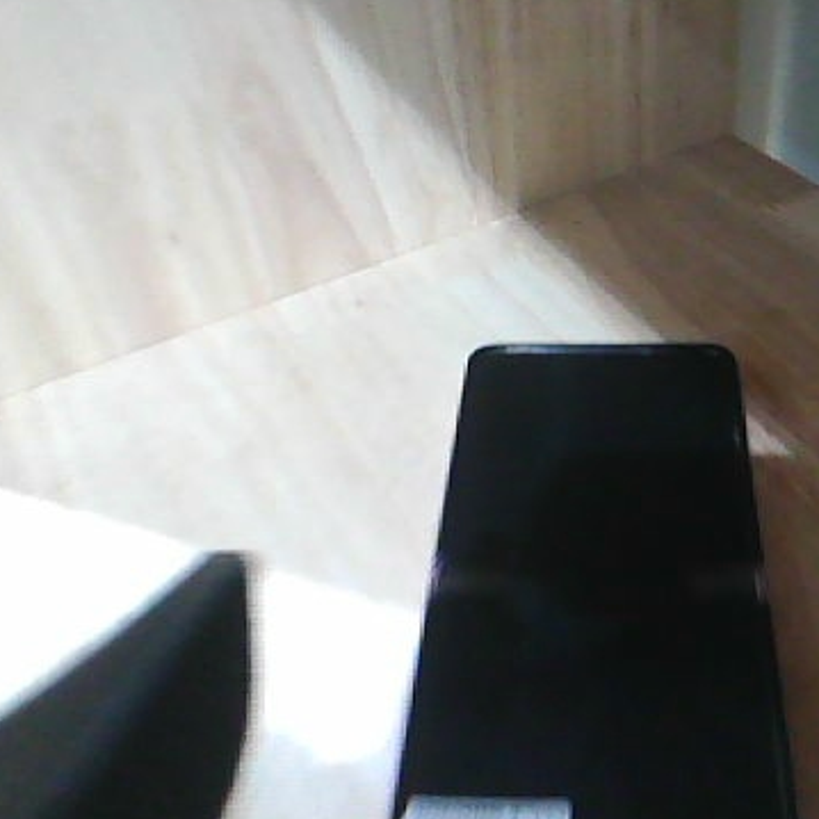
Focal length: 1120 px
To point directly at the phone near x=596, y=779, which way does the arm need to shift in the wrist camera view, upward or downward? down
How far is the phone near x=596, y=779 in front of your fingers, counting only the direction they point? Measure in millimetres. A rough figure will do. ~74 mm
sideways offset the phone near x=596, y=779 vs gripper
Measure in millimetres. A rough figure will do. right by 6 mm
